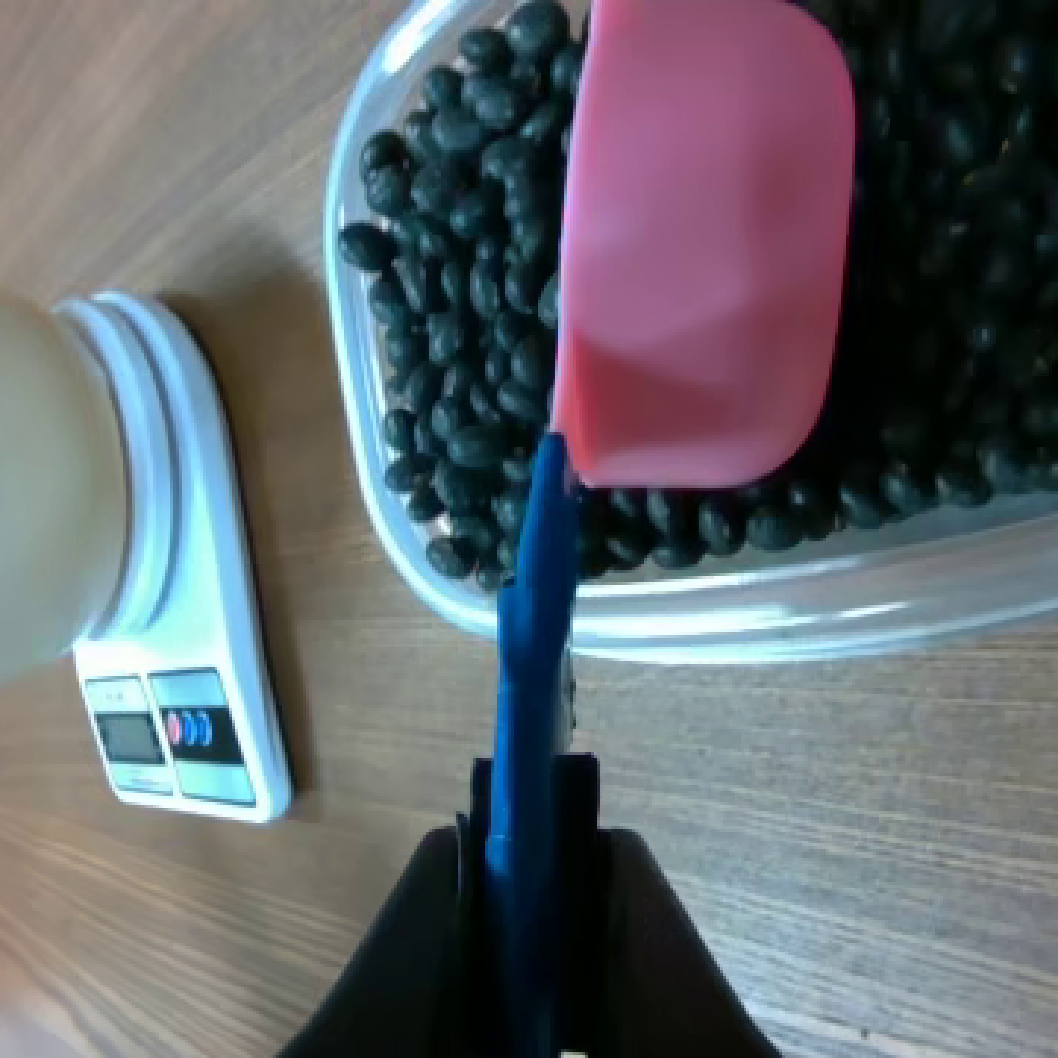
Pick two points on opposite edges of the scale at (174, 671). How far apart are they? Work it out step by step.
Actual span: about 21.2 cm
Opposite edges: (107, 292), (198, 813)
Span in pixels = sqrt((198 - 107)^2 + (813 - 292)^2) = 529 px
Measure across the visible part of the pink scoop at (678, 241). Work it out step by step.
Actual span: about 3.8 cm
Opposite edges: (562, 236), (844, 250)
Span in pixels = sqrt((844 - 562)^2 + (250 - 236)^2) = 282 px
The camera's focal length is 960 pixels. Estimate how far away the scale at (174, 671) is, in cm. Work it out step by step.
Distance from the camera = focal length * actual span / span in pixels = 960 * 21.2 / 529 = 38.5 cm
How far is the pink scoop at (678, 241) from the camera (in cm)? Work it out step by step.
Distance from the camera = focal length * actual span / span in pixels = 960 * 3.8 / 282 = 12.9 cm
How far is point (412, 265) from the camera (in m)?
0.177
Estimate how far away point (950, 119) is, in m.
0.144
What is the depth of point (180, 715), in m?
0.383
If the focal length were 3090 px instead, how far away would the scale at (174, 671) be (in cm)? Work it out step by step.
Distance from the camera = focal length * actual span / span in pixels = 3090 * 21.2 / 529 = 123.8 cm
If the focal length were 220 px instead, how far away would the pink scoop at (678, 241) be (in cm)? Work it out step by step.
Distance from the camera = focal length * actual span / span in pixels = 220 * 3.8 / 282 = 3.0 cm
